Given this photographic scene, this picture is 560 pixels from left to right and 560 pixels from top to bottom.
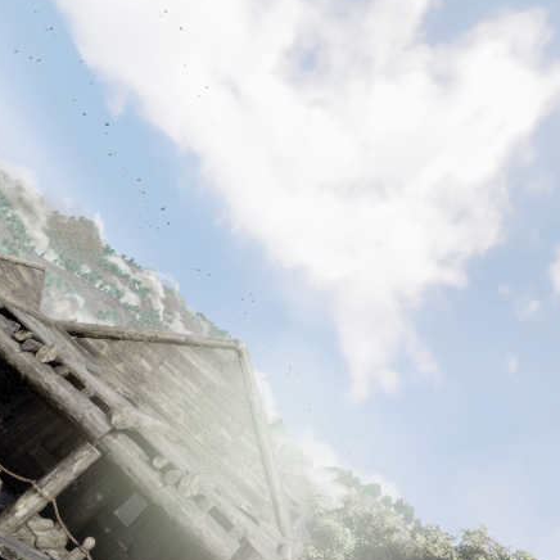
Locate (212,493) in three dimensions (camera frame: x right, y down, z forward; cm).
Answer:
(-134, 430, 774)

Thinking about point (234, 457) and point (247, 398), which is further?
point (247, 398)

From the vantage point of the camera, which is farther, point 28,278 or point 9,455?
point 28,278

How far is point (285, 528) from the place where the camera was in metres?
9.00

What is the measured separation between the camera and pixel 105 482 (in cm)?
879

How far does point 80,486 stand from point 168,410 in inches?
101

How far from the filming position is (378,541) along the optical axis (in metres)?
18.9

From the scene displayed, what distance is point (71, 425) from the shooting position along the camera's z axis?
781 centimetres

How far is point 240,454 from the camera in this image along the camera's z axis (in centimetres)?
1003

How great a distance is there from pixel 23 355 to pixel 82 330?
3150 mm

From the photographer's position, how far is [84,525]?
8388 mm

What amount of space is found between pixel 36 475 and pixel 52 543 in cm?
173

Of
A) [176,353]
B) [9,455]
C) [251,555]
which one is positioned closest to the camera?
[251,555]

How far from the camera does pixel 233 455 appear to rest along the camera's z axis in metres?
10.00

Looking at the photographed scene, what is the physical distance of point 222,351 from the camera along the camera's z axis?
11.7m

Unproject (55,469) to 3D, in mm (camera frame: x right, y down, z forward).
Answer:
(-4007, 3458, 7202)

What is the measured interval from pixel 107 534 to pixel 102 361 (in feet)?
14.6

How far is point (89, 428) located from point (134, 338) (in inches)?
167

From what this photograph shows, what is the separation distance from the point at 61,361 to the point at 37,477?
9.20 ft

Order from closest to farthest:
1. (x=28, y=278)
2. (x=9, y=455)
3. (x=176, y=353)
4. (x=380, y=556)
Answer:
(x=9, y=455) < (x=176, y=353) < (x=380, y=556) < (x=28, y=278)

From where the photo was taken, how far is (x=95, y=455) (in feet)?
24.7

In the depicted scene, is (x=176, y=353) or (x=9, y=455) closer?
(x=9, y=455)

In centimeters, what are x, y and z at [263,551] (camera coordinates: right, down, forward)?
(-13, 210, 291)
